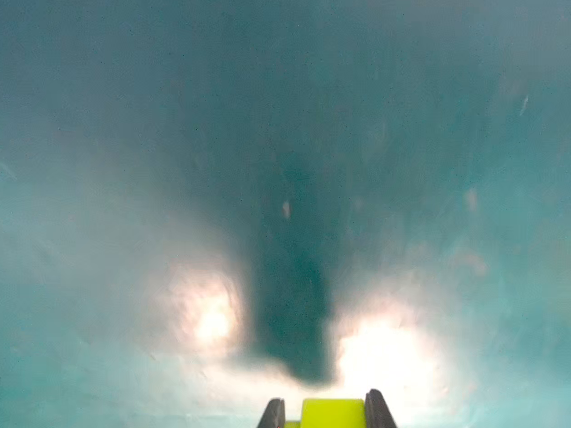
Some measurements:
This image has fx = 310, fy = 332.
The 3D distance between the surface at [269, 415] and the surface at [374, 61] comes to 0.107 m.
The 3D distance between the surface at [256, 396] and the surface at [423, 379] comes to 0.069 m.
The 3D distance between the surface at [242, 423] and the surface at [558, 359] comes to 0.137 m.
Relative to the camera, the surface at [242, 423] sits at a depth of 0.128 m.
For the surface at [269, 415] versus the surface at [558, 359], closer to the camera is the surface at [269, 415].
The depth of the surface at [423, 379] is 0.122 m.
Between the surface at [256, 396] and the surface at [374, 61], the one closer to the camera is the surface at [374, 61].
